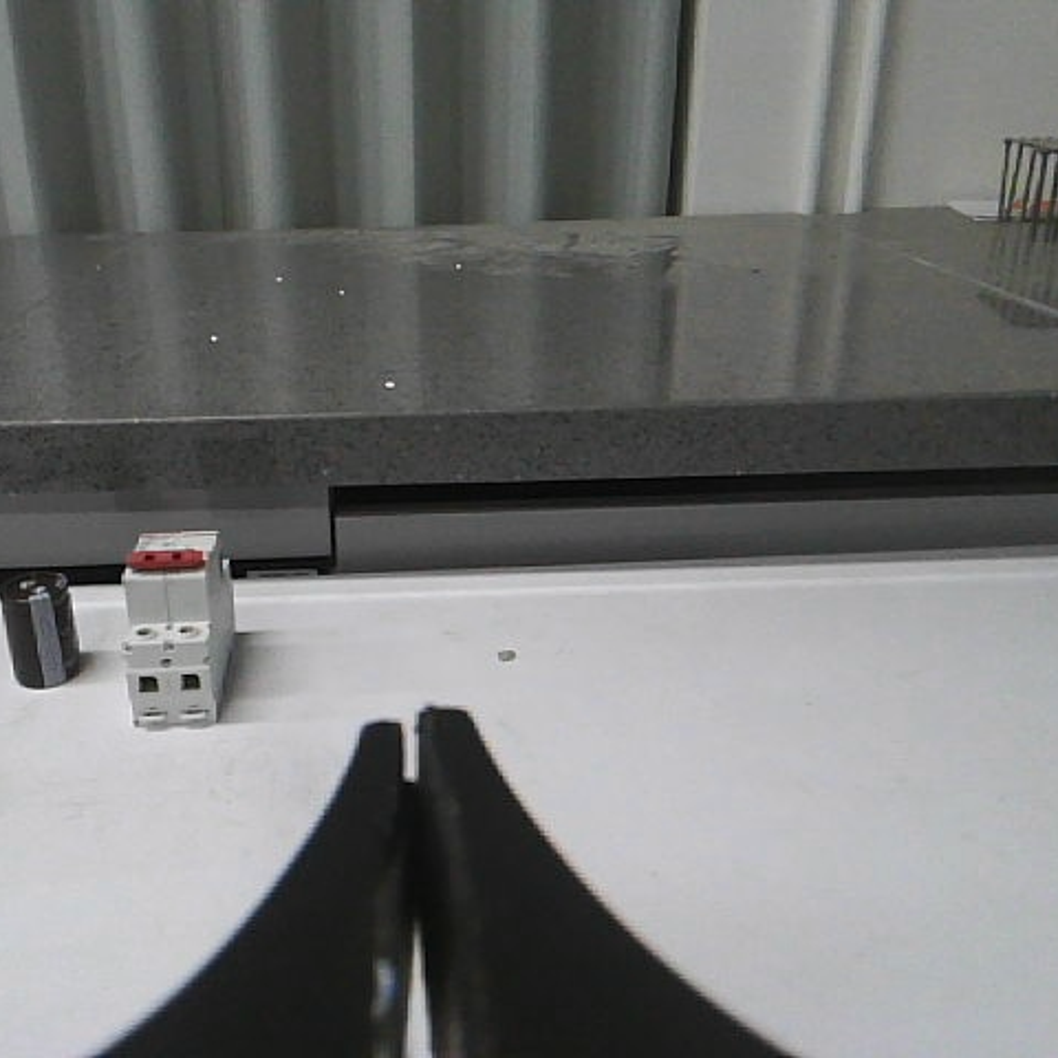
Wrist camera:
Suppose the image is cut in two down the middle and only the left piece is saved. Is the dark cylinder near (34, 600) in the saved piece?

yes

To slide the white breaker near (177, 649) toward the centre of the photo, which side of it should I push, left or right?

left

